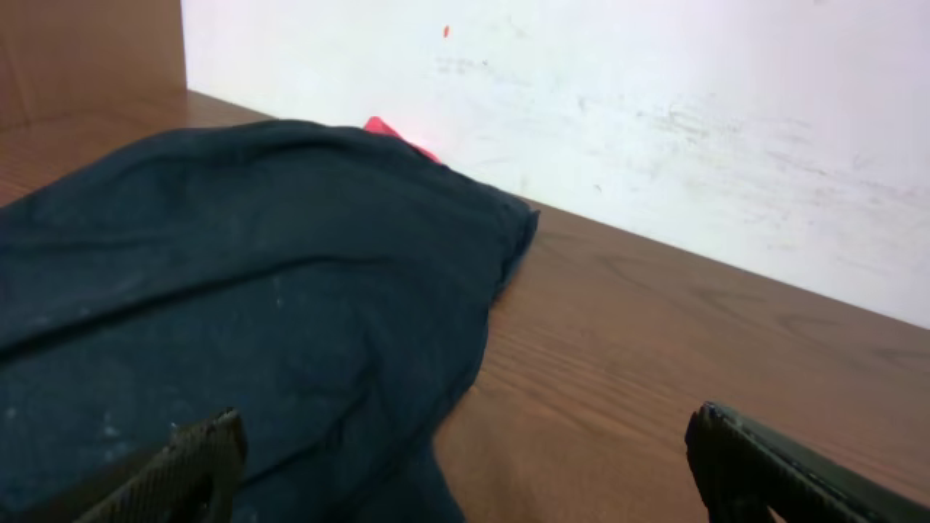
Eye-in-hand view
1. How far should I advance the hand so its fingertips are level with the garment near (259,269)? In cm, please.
15.5
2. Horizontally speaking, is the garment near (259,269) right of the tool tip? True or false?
False.
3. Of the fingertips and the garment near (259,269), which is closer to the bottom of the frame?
The fingertips.
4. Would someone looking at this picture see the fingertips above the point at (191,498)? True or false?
True.
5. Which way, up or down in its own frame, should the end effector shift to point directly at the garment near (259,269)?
down
